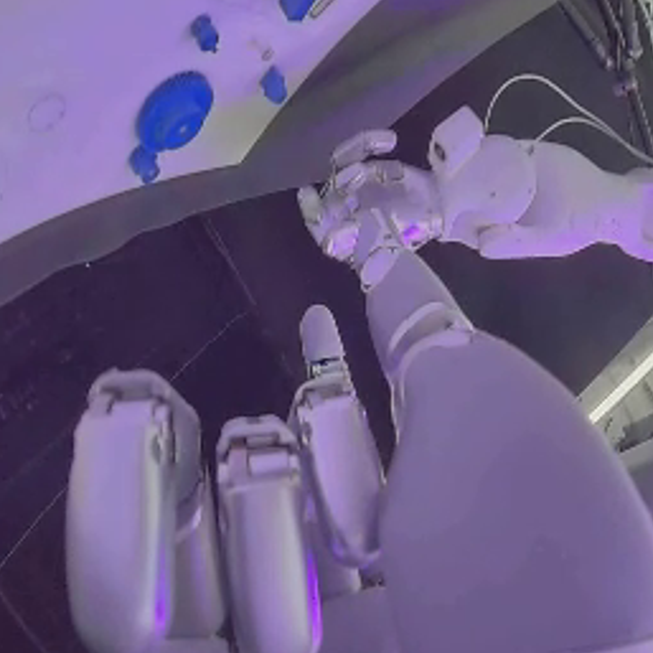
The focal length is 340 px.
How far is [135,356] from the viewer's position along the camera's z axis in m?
0.81

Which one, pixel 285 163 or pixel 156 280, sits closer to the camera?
pixel 285 163

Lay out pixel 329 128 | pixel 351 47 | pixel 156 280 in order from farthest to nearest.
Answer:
pixel 156 280 > pixel 329 128 > pixel 351 47

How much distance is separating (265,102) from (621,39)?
71.8 cm

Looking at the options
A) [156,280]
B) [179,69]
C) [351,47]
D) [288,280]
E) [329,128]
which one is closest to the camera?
[179,69]

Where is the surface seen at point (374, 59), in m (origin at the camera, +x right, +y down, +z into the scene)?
(0.047, -0.278, 0.401)

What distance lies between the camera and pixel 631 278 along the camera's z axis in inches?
39.00

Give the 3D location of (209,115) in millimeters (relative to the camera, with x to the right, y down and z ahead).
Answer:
(-112, -153, 295)

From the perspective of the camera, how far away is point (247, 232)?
99.8 cm

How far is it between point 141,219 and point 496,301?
105.8 centimetres

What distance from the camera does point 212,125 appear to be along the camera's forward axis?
31.3 cm

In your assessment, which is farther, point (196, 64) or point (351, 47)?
point (351, 47)

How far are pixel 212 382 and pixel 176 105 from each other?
0.76m

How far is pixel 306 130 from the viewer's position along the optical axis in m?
0.48

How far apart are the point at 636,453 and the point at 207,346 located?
338.7 centimetres

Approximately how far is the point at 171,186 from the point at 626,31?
825mm

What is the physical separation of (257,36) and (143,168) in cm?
12.0

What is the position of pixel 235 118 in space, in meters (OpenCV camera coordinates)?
(-0.098, -0.167, 0.329)

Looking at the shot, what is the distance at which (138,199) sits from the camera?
32.5 centimetres

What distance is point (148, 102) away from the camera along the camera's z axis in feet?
0.72

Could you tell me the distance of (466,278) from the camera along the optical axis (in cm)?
106.5

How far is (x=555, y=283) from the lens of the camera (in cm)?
103.4
